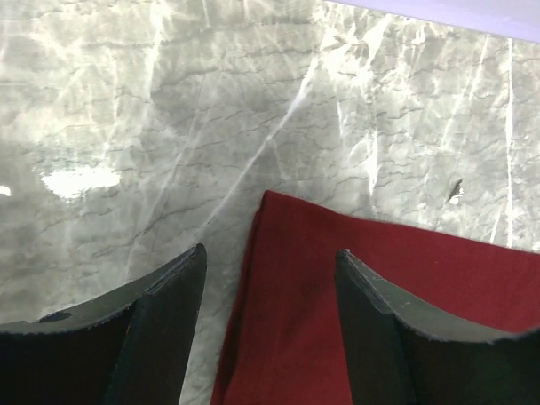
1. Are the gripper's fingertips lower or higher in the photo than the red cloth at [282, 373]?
Higher.
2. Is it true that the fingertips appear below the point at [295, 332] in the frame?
No.
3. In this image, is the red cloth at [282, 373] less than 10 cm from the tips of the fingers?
Yes.
